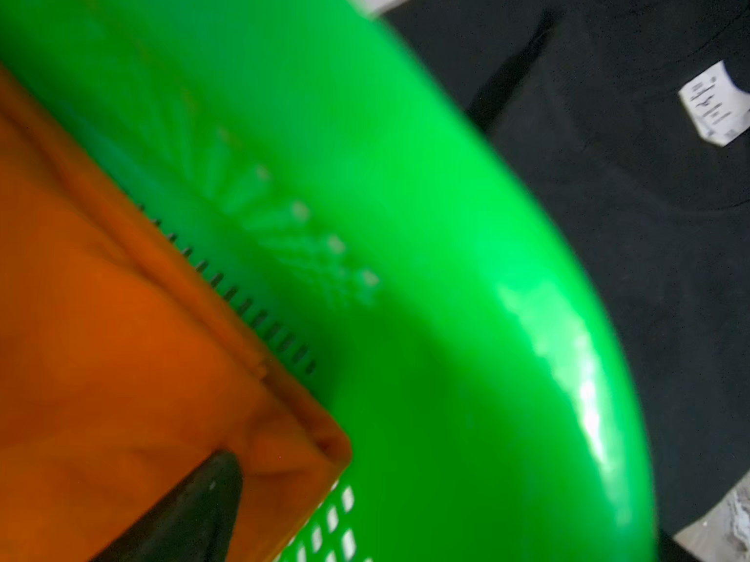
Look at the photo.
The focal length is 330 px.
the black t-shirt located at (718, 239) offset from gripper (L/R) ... 14.7 cm right
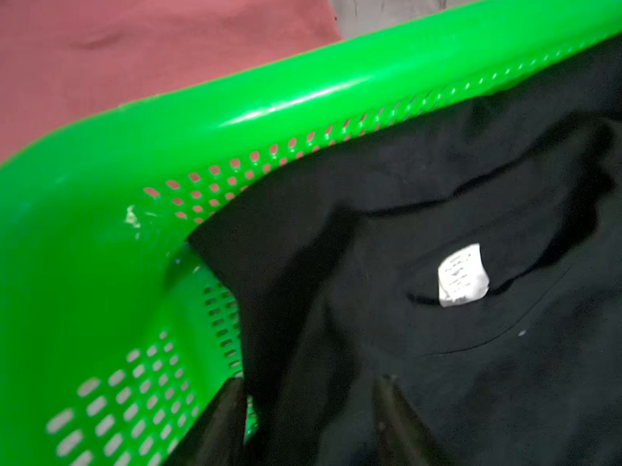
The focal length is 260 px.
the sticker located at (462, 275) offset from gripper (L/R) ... 7.6 cm right
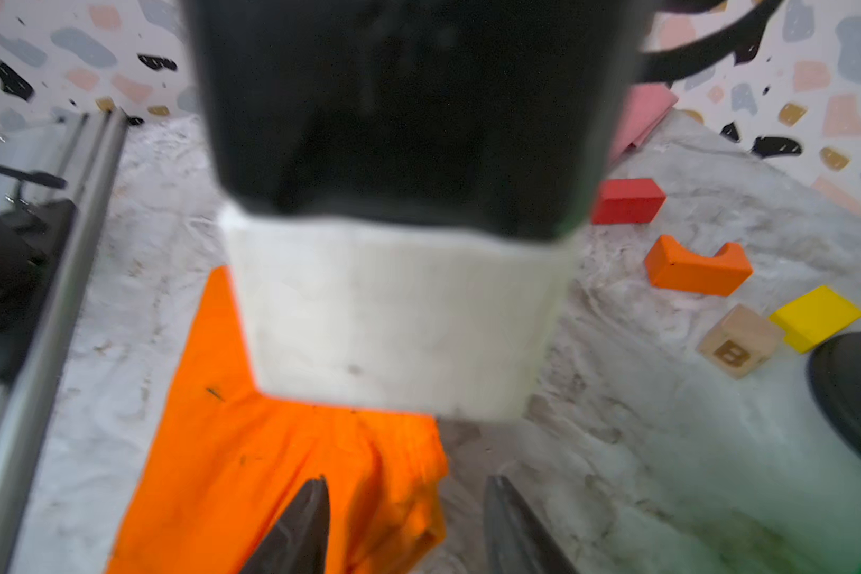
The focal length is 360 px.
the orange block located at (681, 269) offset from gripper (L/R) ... 21.3 cm right
